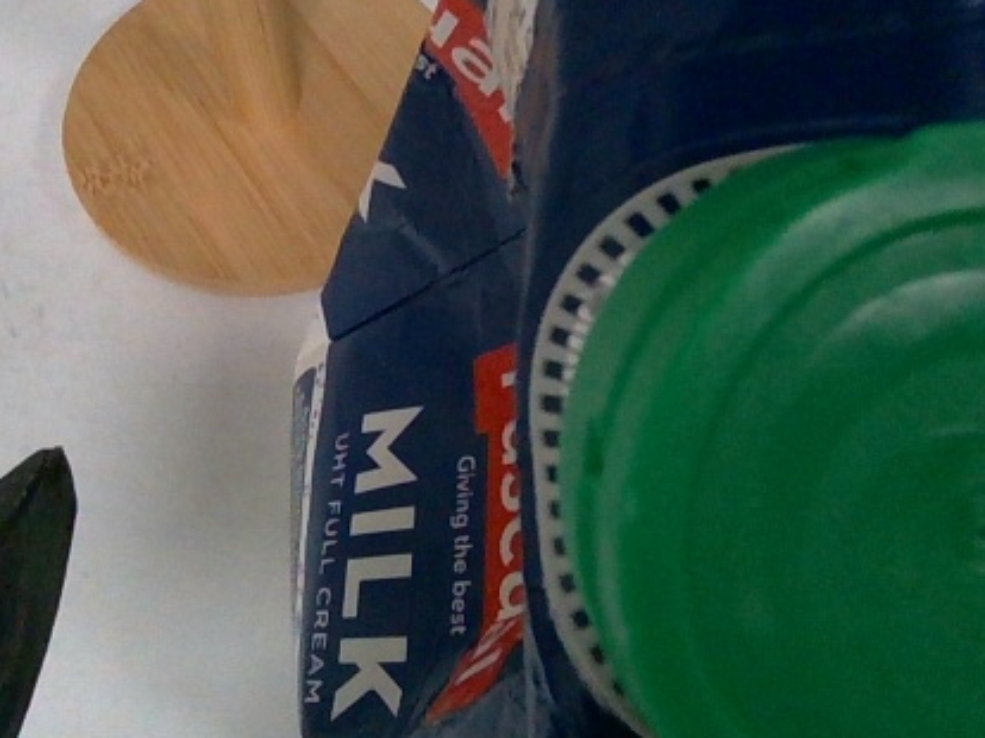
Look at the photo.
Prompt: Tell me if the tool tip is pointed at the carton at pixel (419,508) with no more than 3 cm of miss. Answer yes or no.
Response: yes

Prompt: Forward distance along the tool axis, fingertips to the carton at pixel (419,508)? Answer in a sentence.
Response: Ignoring sideways offset, the carton at pixel (419,508) is ahead of the fingertips along the gripper's pointing direction by 0.9 cm.

